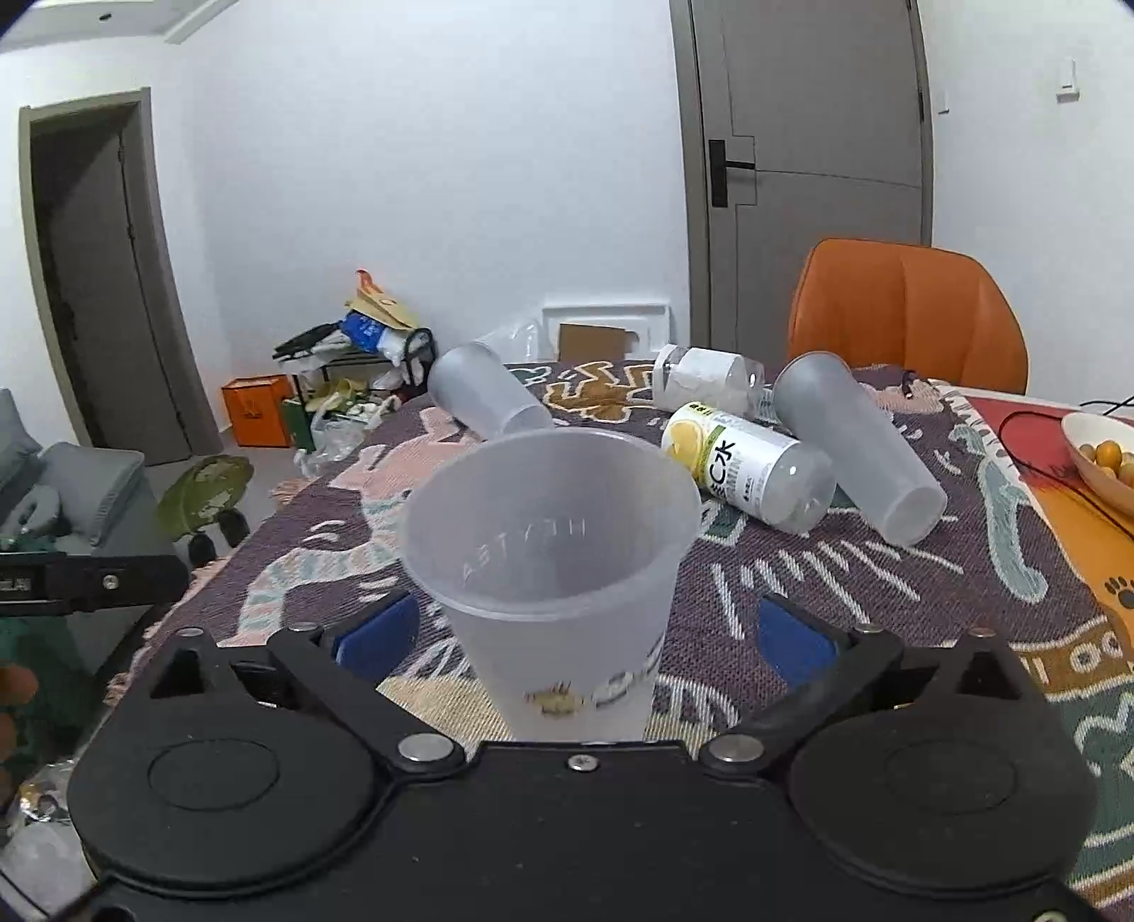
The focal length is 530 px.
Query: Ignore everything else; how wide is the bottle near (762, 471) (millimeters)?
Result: 60 millimeters.
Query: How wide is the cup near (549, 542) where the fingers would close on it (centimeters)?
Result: 7.7 centimeters.
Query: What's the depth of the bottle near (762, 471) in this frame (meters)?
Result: 0.337 meters.
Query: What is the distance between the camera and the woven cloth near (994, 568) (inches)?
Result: 11.4 inches.
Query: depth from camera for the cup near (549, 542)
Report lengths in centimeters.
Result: 19.0 centimeters.
